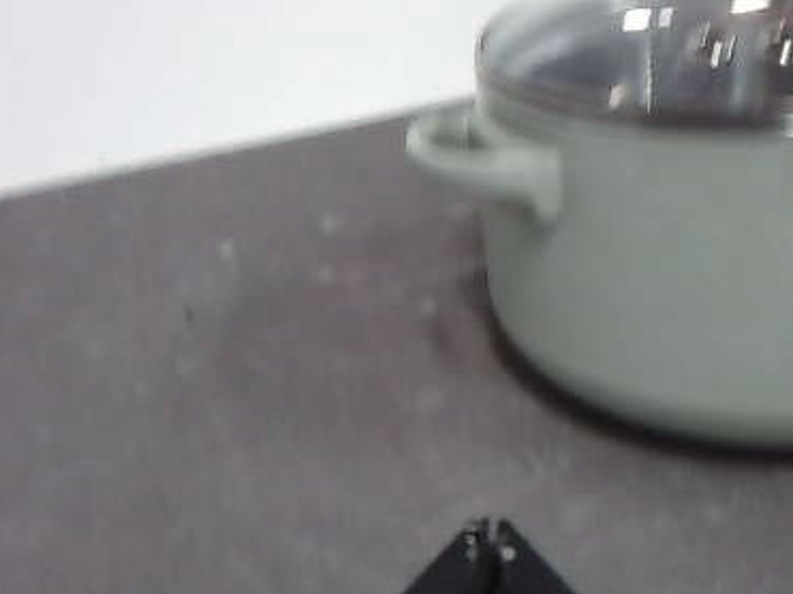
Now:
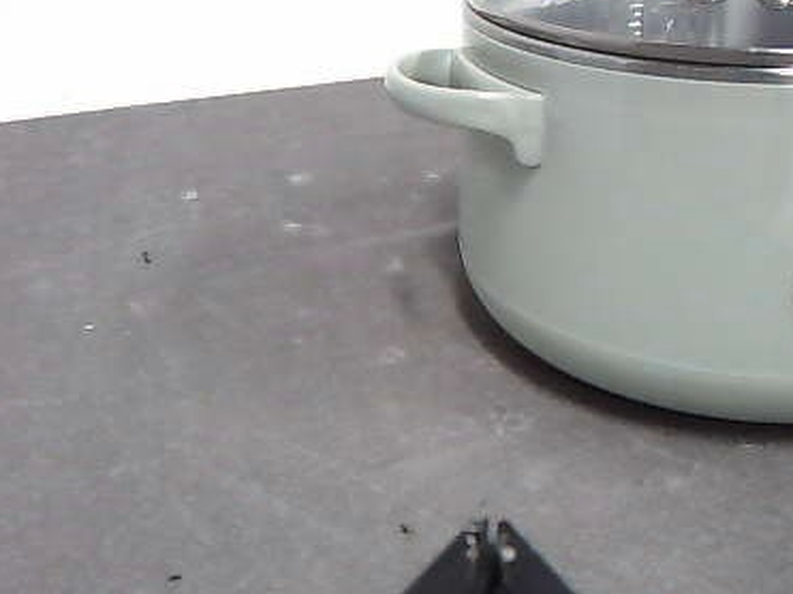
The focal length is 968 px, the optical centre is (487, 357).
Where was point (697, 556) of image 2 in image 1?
[740, 589]
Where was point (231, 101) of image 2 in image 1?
[260, 150]
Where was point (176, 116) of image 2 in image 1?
[208, 169]
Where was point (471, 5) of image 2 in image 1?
[483, 73]
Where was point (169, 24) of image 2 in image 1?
[196, 80]
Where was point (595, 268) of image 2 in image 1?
[622, 311]
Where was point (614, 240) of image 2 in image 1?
[639, 284]
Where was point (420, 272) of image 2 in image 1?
[452, 312]
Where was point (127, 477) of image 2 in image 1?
[186, 537]
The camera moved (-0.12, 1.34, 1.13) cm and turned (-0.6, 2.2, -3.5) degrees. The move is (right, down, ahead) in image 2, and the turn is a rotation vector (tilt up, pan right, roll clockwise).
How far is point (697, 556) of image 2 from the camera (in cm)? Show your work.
Same point in image 1: (740, 589)
Lens distortion: small
Corrected for the turn = (740, 589) rotated by (0.6, -2.2, 3.5) degrees = (686, 590)
Parallax in y = 590 - 556 = 34 px
Pixels from centre = 590 - 357 = 233 px
Depth = (focal length × move down - pixels from centre × move ahead) / parallax = (968 × 1.34 - 233 × 1.13) / 34 = (1297.12 - 263.29) / 34 = 1033.83 / 34 = 30.4 cm
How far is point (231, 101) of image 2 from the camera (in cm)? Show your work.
Same point in image 1: (260, 150)
Lens distortion: small
Corrected for the turn = (260, 150) rotated by (0.6, -2.2, 3.5) degrees = (233, 123)
Parallax in y = 123 - 101 = 22 px
Pixels from centre = 123 - 357 = -234 px
Depth = (focal length × move down - pixels from centre × move ahead) / parallax = (968 × 1.34 - (-234) × 1.13) / 22 = (1297.12 - (-264.42)) / 22 = 1561.54 / 22 = 71.0 cm
